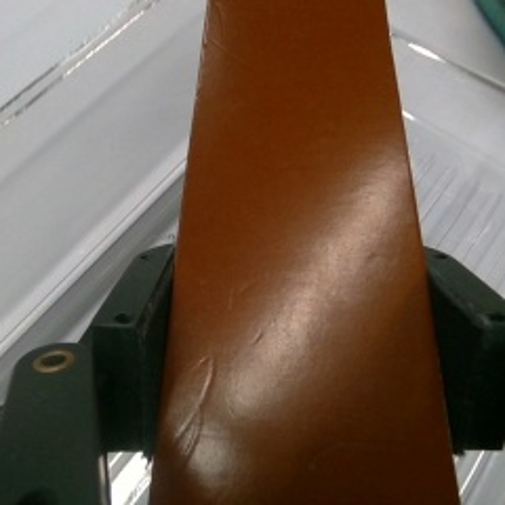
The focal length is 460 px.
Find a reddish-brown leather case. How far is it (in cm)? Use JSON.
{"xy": [301, 261], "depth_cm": 8.3}
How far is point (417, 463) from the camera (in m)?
0.069
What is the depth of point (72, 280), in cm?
17.4
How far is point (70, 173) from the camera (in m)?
0.195
